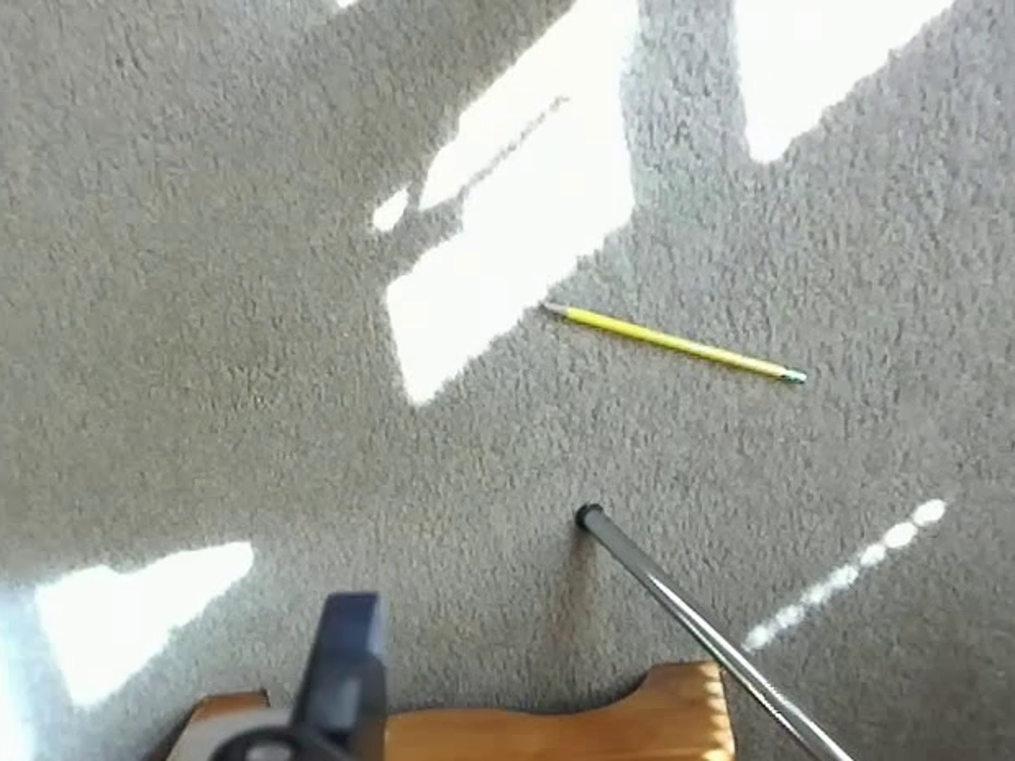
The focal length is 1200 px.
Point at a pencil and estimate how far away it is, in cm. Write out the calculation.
Pixel: (669, 341)
Opposite edges: (540, 305), (805, 380)
Span in pixels = √((805 − 540)² + (380 − 305)²) = 275 px
Physical span ≈ 17.2 cm
Distance from the camera = focal length × physical span ÷ span in pixels = 1200 × 17.2 ÷ 275 = 75.1 cm
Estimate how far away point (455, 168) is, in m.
0.725
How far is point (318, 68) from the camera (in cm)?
71.2
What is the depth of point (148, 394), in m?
0.803
